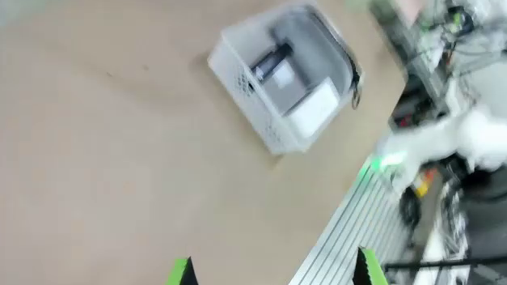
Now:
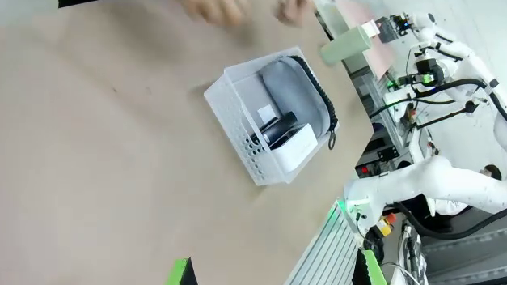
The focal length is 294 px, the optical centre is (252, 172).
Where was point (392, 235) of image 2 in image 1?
[430, 193]
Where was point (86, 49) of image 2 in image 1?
[73, 36]
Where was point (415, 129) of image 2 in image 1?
[451, 80]
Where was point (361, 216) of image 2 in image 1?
[395, 176]
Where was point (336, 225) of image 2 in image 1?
[370, 186]
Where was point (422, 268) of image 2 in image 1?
[461, 228]
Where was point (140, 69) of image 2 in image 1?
[133, 45]
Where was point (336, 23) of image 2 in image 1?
out of view
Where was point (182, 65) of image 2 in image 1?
[180, 34]
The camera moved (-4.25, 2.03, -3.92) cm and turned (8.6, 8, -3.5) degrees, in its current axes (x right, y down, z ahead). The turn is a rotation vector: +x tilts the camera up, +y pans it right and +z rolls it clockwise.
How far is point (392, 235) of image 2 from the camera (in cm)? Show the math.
In image 1: (430, 193)
Lens distortion: too large to triangulate
Depth by eye ≈ 117.9 cm
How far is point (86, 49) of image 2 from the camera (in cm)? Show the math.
In image 1: (73, 36)
Lens distortion: too large to triangulate
Depth by eye ≈ 35.3 cm
